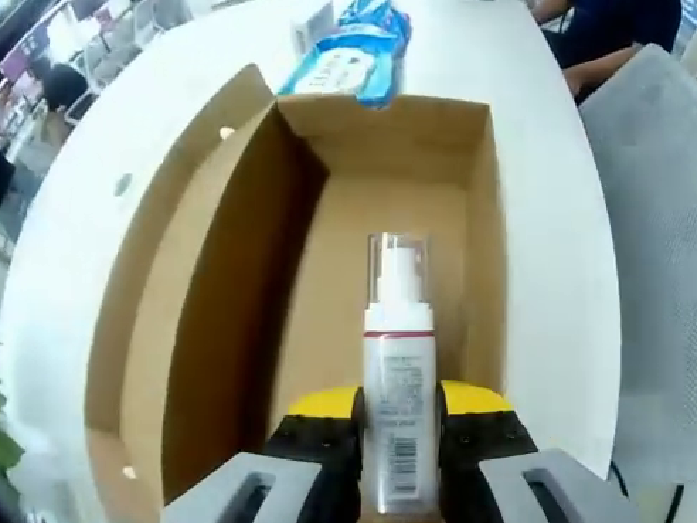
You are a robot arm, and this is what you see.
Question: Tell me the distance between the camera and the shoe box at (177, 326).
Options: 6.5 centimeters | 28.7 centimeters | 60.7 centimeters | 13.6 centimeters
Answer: 13.6 centimeters

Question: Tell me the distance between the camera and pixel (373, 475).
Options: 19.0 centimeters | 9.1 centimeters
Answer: 9.1 centimeters

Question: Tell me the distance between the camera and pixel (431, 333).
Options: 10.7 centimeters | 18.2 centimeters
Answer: 10.7 centimeters

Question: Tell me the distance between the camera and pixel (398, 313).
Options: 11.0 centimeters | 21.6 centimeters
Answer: 11.0 centimeters

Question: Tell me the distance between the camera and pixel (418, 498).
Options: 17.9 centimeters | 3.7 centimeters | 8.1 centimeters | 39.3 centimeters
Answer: 8.1 centimeters

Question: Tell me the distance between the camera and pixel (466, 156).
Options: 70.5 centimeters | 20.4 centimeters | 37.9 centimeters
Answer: 20.4 centimeters

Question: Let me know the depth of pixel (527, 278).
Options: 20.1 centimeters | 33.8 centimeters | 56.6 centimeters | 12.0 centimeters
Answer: 20.1 centimeters

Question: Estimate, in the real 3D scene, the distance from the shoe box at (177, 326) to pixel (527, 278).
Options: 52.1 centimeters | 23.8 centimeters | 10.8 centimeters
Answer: 23.8 centimeters

